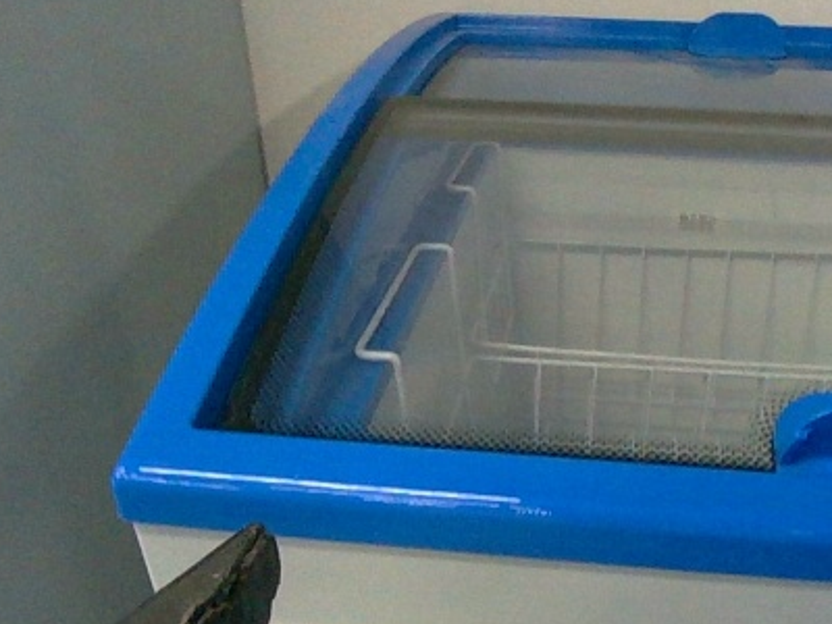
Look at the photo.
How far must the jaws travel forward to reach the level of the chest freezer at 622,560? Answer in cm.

About 12.0 cm.

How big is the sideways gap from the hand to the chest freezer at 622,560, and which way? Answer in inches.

Right 0.8 in.

